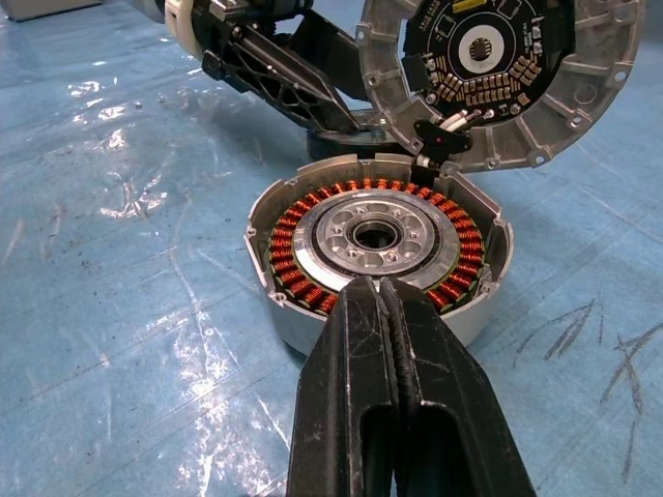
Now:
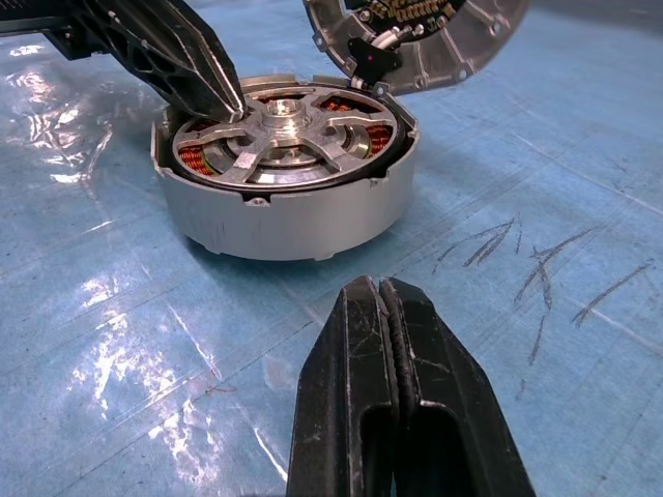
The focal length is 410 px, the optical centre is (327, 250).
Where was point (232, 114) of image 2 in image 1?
moved
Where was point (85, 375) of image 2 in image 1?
[188, 469]
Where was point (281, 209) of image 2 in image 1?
hidden
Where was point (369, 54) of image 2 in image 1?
[437, 136]
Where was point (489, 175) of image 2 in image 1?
[564, 246]
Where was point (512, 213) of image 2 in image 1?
[591, 293]
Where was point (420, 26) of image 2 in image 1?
[490, 111]
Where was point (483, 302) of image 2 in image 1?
[566, 403]
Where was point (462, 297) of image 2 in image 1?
[543, 396]
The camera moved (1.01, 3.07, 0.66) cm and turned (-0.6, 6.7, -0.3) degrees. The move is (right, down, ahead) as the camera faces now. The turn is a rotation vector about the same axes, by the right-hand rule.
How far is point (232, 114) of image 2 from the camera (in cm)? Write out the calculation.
In image 1: it moved, so can't triangulate
Estimated depth ≈ 14.6 cm
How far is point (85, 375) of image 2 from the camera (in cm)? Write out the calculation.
In image 1: (188, 469)
Lens distortion: small
Without the rotation = (188, 469) rotated by (0.6, -6.7, 0.3) degrees = (132, 473)
Disparity in y = 473 - 375 = 98 px
Pixels from centre = 473 - 250 = 223 px
Depth = (focal length * move down - pixels from centre * move ahead) / disparity = (410 * 3.07 - 223 * 0.66) / 98 = (1258.7 - 147.18) / 98 = 1111.52 / 98 = 11.3 cm
